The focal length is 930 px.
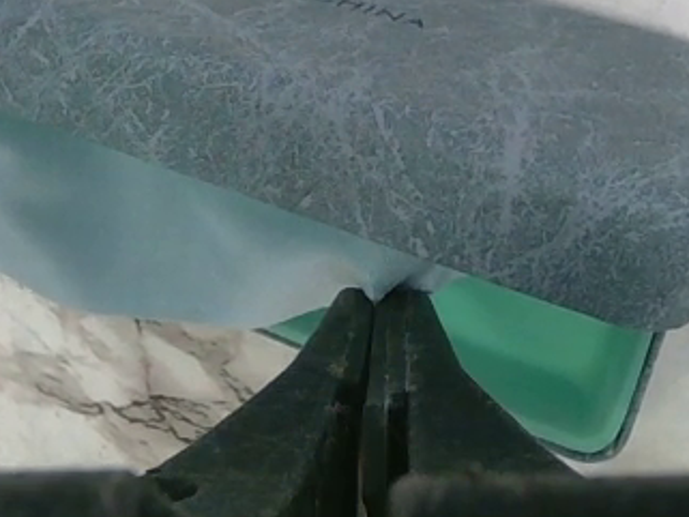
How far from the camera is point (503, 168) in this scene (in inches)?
4.05

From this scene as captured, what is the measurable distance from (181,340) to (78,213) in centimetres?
6.9

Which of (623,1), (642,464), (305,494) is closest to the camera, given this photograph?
(305,494)

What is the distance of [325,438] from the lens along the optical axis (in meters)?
0.09

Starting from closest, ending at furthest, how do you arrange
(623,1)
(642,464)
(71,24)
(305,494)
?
(305,494) → (71,24) → (623,1) → (642,464)

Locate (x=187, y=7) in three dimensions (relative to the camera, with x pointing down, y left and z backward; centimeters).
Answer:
(-3.5, 2.1, -12.8)

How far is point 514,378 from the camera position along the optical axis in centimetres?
19.6

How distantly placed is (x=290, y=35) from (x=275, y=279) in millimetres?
54

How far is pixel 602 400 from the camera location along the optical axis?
7.32 inches

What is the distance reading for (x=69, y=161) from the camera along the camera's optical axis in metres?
0.17

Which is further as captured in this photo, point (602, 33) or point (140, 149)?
point (602, 33)

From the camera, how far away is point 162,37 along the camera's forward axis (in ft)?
0.39

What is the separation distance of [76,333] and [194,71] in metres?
0.15

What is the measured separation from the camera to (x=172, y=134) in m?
0.12

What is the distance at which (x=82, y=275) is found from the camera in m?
0.18

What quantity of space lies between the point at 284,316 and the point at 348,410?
72 mm

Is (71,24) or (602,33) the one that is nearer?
(71,24)

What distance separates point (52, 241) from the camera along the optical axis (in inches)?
6.86

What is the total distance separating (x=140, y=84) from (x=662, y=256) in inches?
2.64

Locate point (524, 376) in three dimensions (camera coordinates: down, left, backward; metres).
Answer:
(0.025, -0.038, -0.194)

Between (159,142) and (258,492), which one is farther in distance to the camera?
(159,142)

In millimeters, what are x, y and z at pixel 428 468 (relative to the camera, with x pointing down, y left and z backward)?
(18, -7, -81)

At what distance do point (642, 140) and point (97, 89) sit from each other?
6.9 cm
